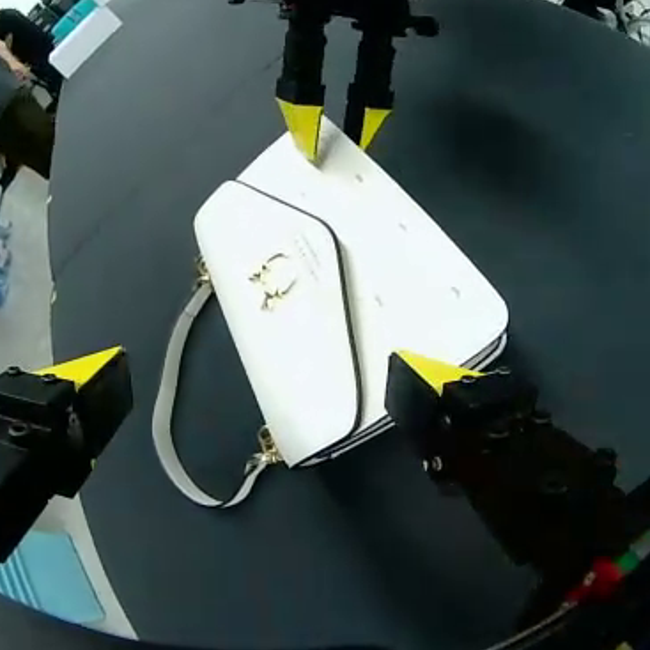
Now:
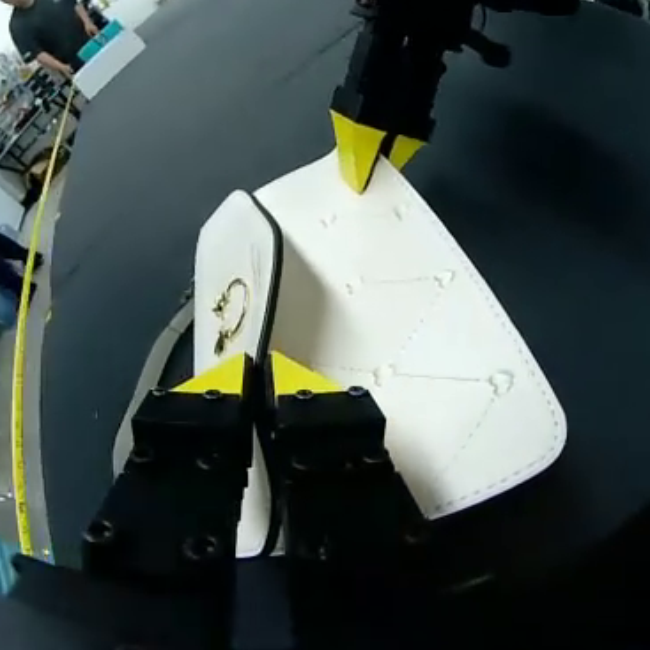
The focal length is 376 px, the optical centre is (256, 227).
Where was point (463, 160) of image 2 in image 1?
[426, 159]
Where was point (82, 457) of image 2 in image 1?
hidden
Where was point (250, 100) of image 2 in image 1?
[234, 90]
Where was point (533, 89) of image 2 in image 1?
[494, 94]
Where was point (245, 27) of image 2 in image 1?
[223, 11]
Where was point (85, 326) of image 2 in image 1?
[94, 308]
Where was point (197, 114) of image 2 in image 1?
[182, 102]
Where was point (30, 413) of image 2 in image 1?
hidden
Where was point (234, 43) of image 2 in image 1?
[214, 28]
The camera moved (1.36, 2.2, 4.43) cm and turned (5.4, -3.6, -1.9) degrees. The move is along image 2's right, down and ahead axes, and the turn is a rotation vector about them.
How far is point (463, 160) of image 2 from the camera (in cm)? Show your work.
In image 1: (426, 159)
Lens distortion: too large to triangulate
Estimated depth: about 22.3 cm
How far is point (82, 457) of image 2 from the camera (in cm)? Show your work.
In image 1: hidden, so can't triangulate
Estimated depth: about 25.2 cm
